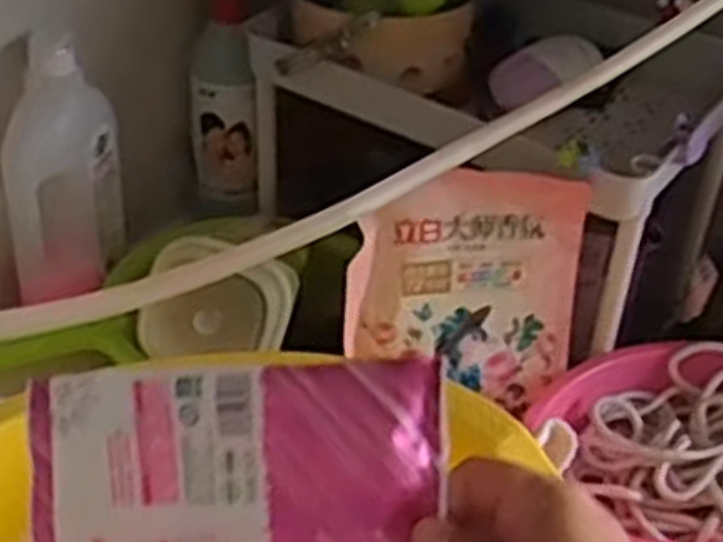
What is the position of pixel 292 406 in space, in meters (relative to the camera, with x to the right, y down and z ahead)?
(-0.027, 0.053, 0.425)

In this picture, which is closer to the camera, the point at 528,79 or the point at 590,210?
the point at 590,210

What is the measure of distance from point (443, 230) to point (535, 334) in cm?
10.5

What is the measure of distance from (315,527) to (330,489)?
0.056ft

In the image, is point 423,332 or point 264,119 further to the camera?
point 264,119

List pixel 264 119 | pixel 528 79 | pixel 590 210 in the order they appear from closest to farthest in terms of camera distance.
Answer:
pixel 590 210, pixel 528 79, pixel 264 119

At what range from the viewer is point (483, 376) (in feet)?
2.480

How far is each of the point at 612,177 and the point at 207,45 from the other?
1.189ft

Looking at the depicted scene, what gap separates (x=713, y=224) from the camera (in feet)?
2.899

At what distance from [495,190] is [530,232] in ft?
0.126

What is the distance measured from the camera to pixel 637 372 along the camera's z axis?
0.793 m

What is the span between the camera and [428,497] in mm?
417

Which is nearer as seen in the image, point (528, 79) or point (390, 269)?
point (390, 269)

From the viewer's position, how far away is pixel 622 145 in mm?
804

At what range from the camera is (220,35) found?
2.896ft

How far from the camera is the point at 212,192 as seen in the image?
3.041 feet

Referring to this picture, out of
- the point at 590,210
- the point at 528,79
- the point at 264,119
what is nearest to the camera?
the point at 590,210

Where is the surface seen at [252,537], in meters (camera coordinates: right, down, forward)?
(-0.044, 0.107, 0.428)

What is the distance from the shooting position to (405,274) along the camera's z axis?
0.722 m

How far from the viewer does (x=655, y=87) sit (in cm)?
86.1

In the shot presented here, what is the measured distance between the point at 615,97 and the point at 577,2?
0.285 ft

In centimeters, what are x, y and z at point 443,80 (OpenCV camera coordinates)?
(6.1, -13.9, 82.5)
